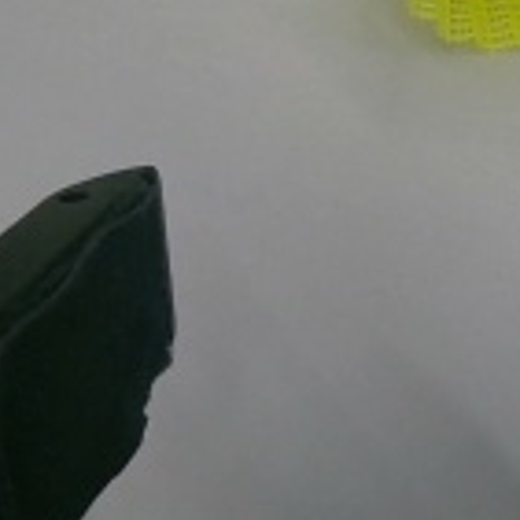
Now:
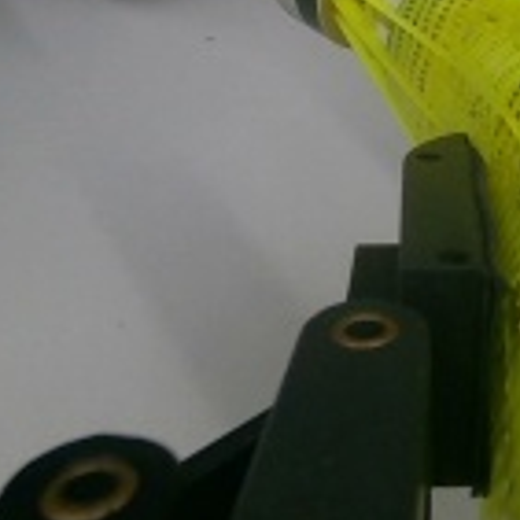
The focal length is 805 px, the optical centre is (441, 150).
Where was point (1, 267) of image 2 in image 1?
out of view
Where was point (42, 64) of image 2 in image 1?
out of view
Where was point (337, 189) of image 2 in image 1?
out of view
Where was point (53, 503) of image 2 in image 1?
on the gripper
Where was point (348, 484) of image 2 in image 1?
on the gripper
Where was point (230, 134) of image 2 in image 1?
out of view
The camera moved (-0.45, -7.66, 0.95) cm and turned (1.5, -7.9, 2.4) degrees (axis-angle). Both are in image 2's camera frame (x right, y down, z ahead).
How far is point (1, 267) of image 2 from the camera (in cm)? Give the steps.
In image 1: out of view, so can't triangulate
Estimated depth ≈ 20.4 cm
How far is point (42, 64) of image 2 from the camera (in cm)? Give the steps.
In image 1: out of view, so can't triangulate
Estimated depth ≈ 25.7 cm
